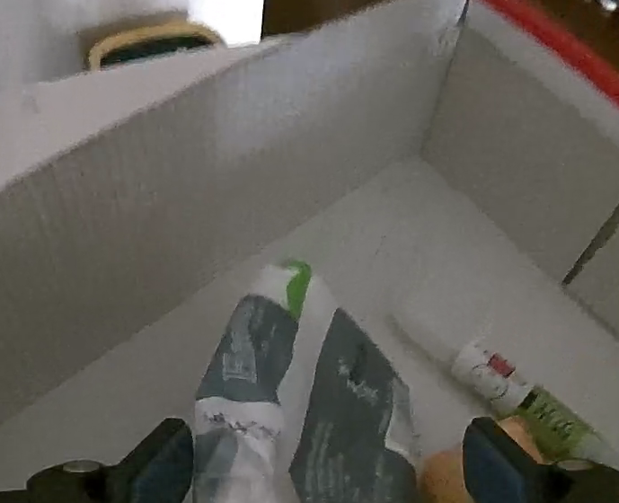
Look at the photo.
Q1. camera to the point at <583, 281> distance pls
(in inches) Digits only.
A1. 11.1

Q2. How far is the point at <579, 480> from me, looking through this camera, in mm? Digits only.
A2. 94

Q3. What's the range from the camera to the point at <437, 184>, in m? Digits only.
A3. 0.322

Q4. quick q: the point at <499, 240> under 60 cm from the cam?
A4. Yep

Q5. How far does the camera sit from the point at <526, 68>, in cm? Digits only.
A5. 25.1

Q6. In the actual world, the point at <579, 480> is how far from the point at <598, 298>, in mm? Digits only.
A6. 206

